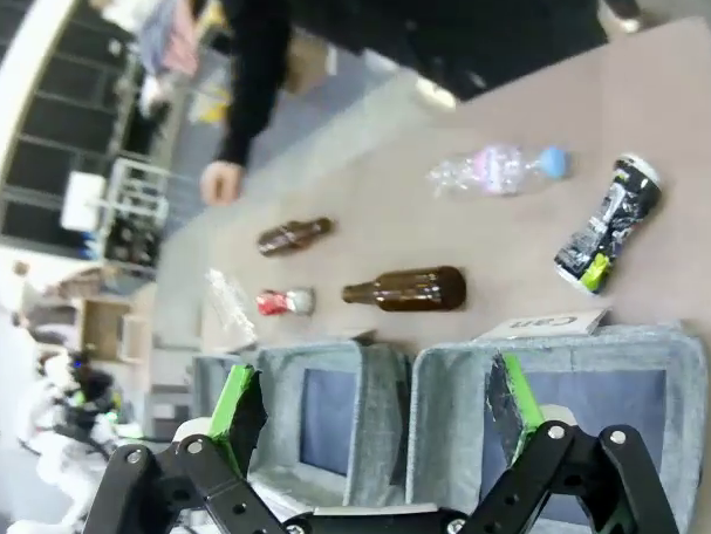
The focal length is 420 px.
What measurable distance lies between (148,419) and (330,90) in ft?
7.095

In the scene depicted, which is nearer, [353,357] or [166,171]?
[353,357]

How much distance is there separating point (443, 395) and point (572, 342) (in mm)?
184

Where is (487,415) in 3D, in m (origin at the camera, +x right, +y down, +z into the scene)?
(0.147, 0.164, 0.438)

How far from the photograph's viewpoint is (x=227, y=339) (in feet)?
3.218

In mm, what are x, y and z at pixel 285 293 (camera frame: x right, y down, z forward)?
(-133, 50, 798)

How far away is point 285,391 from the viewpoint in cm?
70.0

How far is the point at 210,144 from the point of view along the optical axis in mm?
4178

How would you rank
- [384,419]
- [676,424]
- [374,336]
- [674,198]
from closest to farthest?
[676,424]
[674,198]
[384,419]
[374,336]

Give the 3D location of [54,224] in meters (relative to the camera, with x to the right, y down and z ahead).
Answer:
(-3.787, -0.545, 4.403)

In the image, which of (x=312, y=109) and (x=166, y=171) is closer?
(x=312, y=109)

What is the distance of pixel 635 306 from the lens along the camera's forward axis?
0.342 meters

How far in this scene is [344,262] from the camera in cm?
68.4

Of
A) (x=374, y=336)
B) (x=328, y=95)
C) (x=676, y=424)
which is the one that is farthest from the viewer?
(x=328, y=95)

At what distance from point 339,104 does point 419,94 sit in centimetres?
67.9

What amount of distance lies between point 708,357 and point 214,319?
104.0 cm

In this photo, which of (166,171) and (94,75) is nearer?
(94,75)

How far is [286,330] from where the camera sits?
0.785 m

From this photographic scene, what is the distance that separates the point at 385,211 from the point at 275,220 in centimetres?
33.2

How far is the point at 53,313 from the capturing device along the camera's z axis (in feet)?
12.156

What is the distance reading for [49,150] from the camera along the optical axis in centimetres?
445.6

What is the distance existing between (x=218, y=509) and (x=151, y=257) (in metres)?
5.416

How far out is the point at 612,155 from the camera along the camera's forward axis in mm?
379
